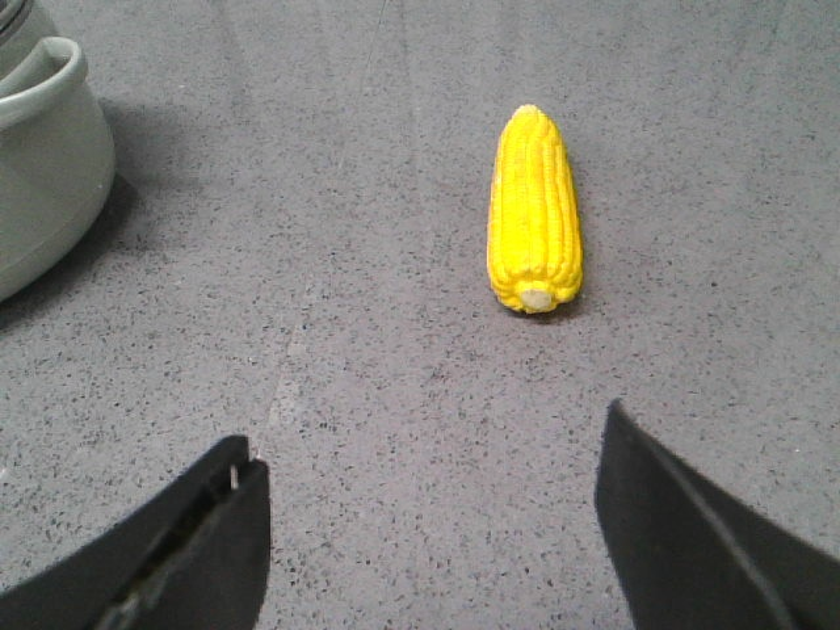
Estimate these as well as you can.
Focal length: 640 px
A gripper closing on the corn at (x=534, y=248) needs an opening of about 4.8 cm.
